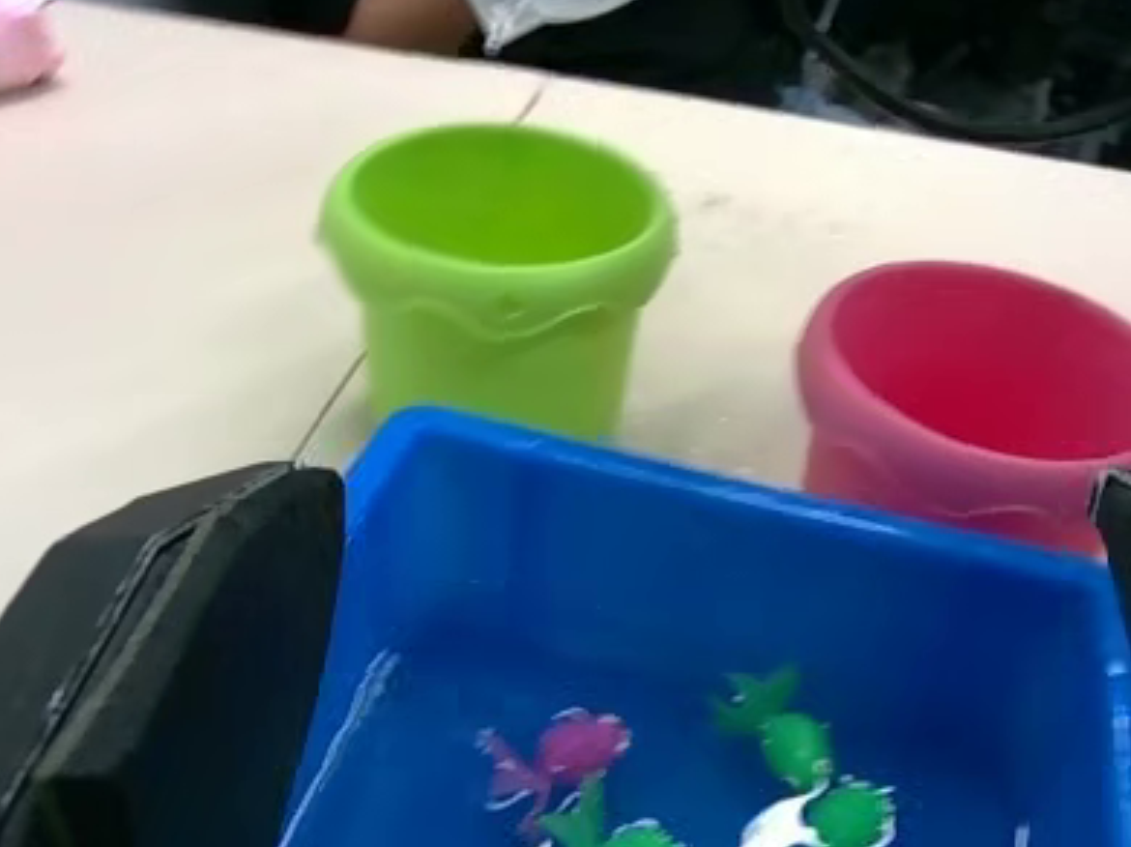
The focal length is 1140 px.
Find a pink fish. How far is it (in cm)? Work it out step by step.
Location: (584, 744)
Endpoints: (488, 803), (585, 711)
Size in pixels = sqrt((585 - 488)**2 + (803 - 711)**2) = 134 px
Physical size ~ 3.3 cm
Distance from the camera = focal length * physical size / size in pixels = 1140 * 3.3 / 134 = 28.1 cm
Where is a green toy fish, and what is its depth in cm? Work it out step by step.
Location: (796, 744)
Endpoints: (747, 676), (804, 790)
Size in pixels = sqrt((804 - 747)**2 + (790 - 676)**2) = 127 px
Physical size ~ 3.3 cm
Distance from the camera = focal length * physical size / size in pixels = 1140 * 3.3 / 127 = 29.6 cm
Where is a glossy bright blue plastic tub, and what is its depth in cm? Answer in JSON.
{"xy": [532, 578], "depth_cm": 29.7}
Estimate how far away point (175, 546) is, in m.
0.072
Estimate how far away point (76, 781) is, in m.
0.058
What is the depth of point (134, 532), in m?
0.074
